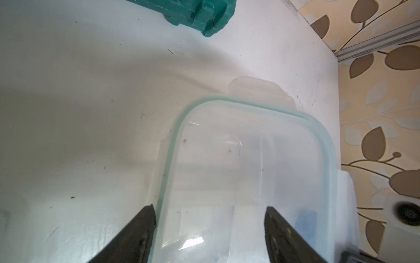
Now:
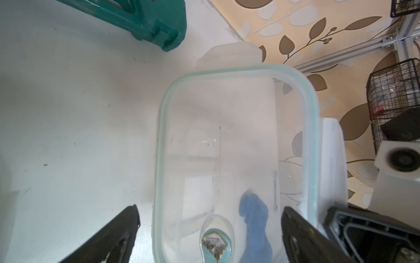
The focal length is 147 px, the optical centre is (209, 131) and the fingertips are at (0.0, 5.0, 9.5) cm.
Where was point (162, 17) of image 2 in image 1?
out of view
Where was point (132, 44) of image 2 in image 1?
[167, 30]
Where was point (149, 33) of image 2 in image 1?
[187, 12]
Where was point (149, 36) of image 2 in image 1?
[187, 17]
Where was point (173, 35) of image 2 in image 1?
[219, 11]
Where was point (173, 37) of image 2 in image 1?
[219, 14]
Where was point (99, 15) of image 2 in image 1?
out of view
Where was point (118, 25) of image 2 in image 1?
[148, 6]
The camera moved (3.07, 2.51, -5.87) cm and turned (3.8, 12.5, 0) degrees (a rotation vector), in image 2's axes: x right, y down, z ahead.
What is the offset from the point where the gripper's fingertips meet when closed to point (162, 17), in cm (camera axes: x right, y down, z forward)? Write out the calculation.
In image 1: out of view, so can't triangulate
Estimated depth ≈ 20.1 cm
Right of the camera ≈ -6.4 cm
Down from the camera ≈ -14.6 cm
Offset = (right, down, depth) − fingertips = (-6.4, -14.6, 20.1) − (0.0, 5.0, 9.5) = (-6.4, -19.6, 10.6) cm
Would the fingertips close on that exact spot? no
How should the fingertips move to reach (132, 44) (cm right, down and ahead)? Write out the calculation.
In image 1: (167, 30)
Lens distortion: small
Without the rotation = (167, 30) rotated by (-3.8, -12.5, 0) degrees = (132, 36)
Shift in y = 36 − 44 = -8 px, too small to triangulate
Estimated depth ≈ 22.2 cm
Right of the camera ≈ -11.7 cm
Down from the camera ≈ -12.3 cm
Offset = (right, down, depth) − fingertips = (-11.7, -12.3, 22.2) − (0.0, 5.0, 9.5) = (-11.7, -17.3, 12.7) cm
Would the fingertips close on that exact spot? no
